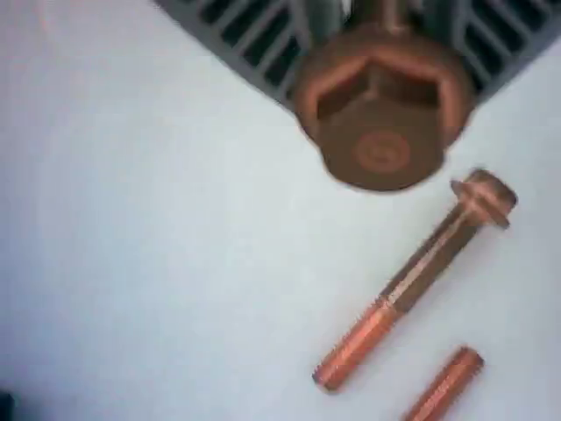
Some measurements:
Measured from the camera, the spot at x=527, y=82 is 23.7 centimeters away.
A string stretched from the spot at x=500, y=163 to the spot at x=472, y=149 would measure 1.8 centimeters.
The Euclidean distance from the spot at x=494, y=239 to the spot at x=520, y=94 measures 8.8 centimeters.
The spot at x=520, y=94 appears at a camera distance of 23.7 centimeters.
Measured point to point, the spot at x=518, y=165 and the spot at x=527, y=82 are 4.9 centimeters apart.
